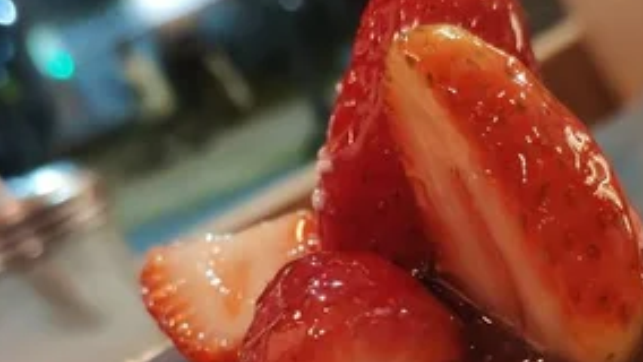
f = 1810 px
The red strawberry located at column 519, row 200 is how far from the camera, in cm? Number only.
17.8

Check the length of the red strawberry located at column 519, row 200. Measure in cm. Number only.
3.9

